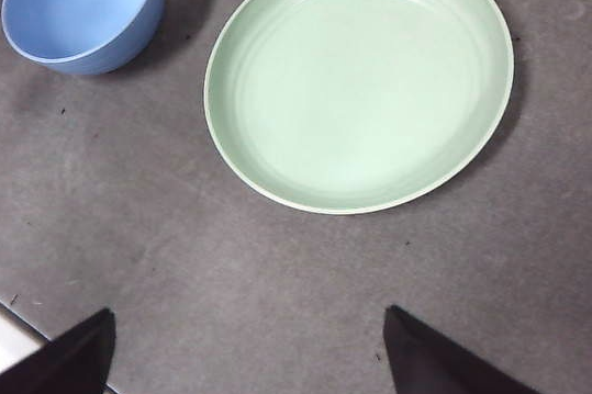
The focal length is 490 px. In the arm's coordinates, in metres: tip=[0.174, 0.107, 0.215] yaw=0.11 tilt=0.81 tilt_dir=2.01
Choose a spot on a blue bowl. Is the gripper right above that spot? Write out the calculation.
Blue bowl: pixel (82, 3)
Going straight down, the gripper lands at: (352, 373)
Offset right in the image ≈ -0.209 m
Offset up in the image ≈ 0.310 m
Image right, in the arm's axes = (cos(yaw), sin(yaw)) = (cos(0.11), sin(0.11)) = (0.994, 0.110)
Image up, in the arm's axes = (-sin(yaw), cos(yaw)) = (-0.110, 0.994)
Move = offset right · image right + offset up · image up = -0.209 · (0.994, 0.110) + 0.310 · (-0.110, 0.994) = (-0.242, 0.285) m
Target = tip + move = (0.174, 0.107) + (-0.242, 0.285) = (-0.068, 0.392) m
Distance to move = √((-0.242)² + 0.285²) = 0.374 m
Lined up (within 0.02 m)? 0.374 ≥ 0.02, so no
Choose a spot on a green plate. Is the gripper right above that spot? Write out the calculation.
Green plate: pixel (361, 71)
Going straight down, the gripper lands at: (352, 373)
Offset right in the image ≈ 0.022 m
Offset up in the image ≈ 0.205 m
Image right, in the arm's axes = (cos(yaw), sin(yaw)) = (cos(0.11), sin(0.11)) = (0.994, 0.110)
Image up, in the arm's axes = (-sin(yaw), cos(yaw)) = (-0.110, 0.994)
Move = offset right · image right + offset up · image up = 0.022 · (0.994, 0.110) + 0.205 · (-0.110, 0.994) = (-0.001, 0.206) m
Target = tip + move = (0.174, 0.107) + (-0.001, 0.206) = (0.173, 0.313) m
Distance to move = √((-0.001)² + 0.206²) = 0.206 m
Lined up (within 0.02 m)? 0.206 ≥ 0.02, so no
